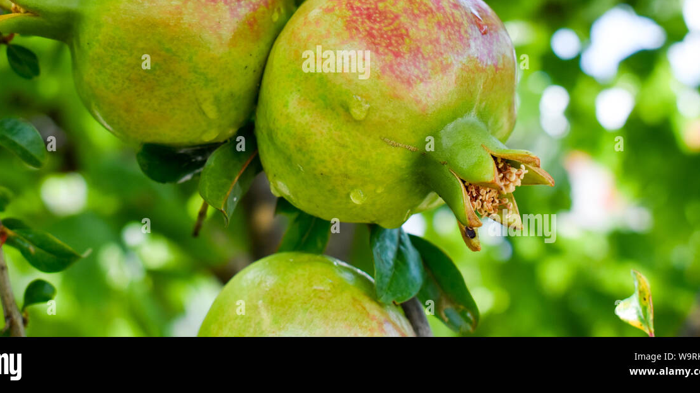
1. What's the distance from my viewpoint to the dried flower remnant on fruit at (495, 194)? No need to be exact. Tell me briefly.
Close to 13in.
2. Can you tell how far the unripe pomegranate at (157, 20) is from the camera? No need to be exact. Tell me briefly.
Estimated at 14in.
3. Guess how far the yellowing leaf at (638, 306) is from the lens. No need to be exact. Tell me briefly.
14in from the camera.
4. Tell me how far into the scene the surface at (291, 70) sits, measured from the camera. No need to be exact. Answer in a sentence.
That's 14in.
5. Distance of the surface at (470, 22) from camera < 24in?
yes
